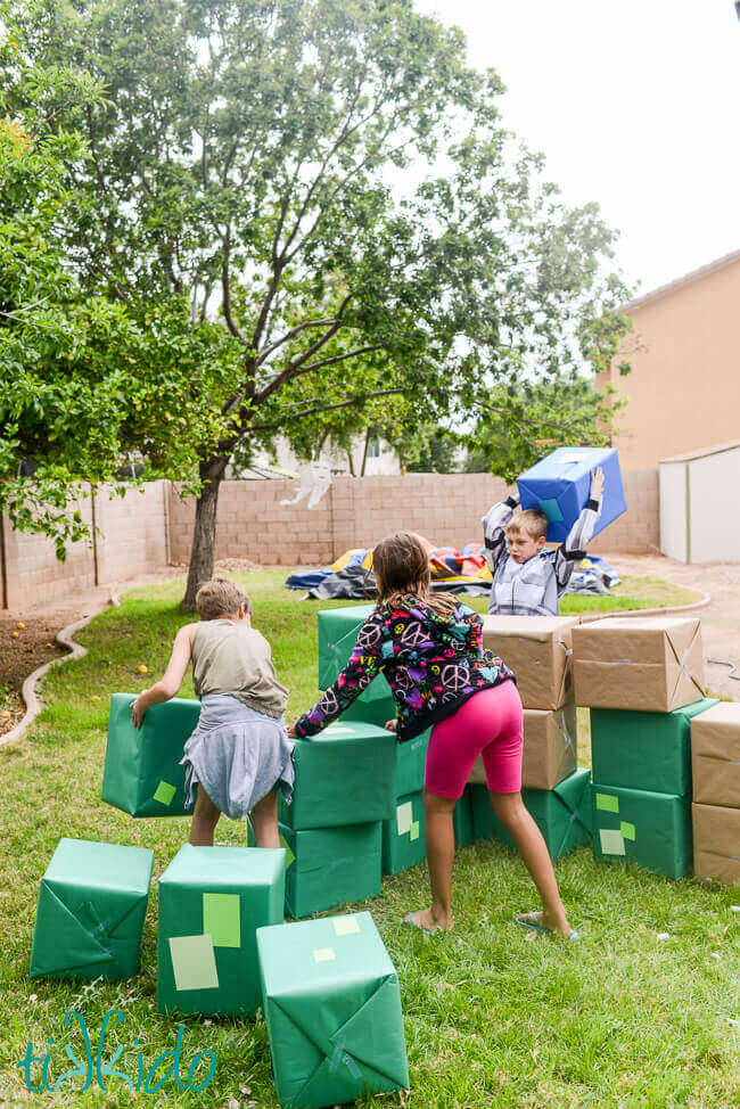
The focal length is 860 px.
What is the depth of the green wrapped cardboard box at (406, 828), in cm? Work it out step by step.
Opposite edges: (404, 796), (403, 872)
Physical size ≈ 33.5 cm
Size in the image = √((404 - 403)² + (872 - 796)²) = 76 px
Depth = focal length · physical size / size in the image = 860 · 33.5 / 76 = 379.1 cm
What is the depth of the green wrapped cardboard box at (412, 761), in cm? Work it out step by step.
Opposite edges: (427, 732), (397, 798)
Physical size ≈ 31.5 cm
Size in the image = √((427 - 397)² + (798 - 732)²) = 72 px
Depth = focal length · physical size / size in the image = 860 · 31.5 / 72 = 376.2 cm
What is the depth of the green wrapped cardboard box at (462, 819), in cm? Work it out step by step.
Opposite edges: (467, 785), (469, 845)
Physical size ≈ 28.2 cm
Size in the image = √((469 - 467)² + (845 - 785)²) = 60 px
Depth = focal length · physical size / size in the image = 860 · 28.2 / 60 = 404.2 cm
